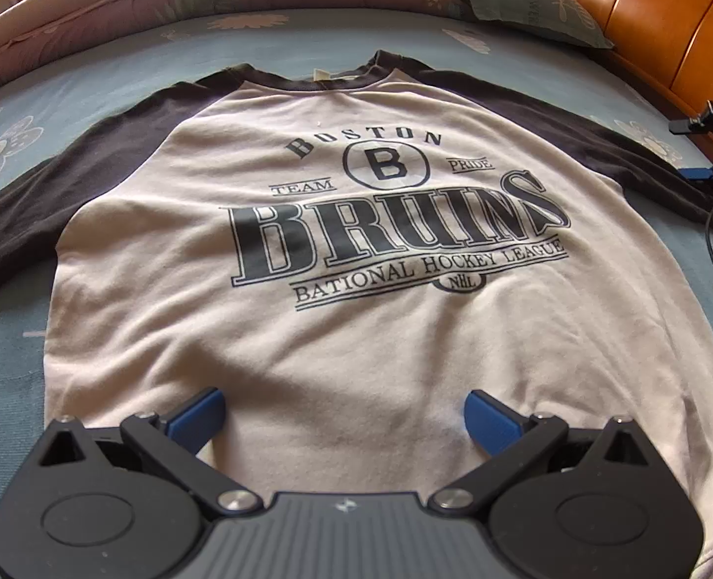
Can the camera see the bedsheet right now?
Yes.
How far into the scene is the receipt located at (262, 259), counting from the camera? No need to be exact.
I can't tell, because I don't see any receipt.
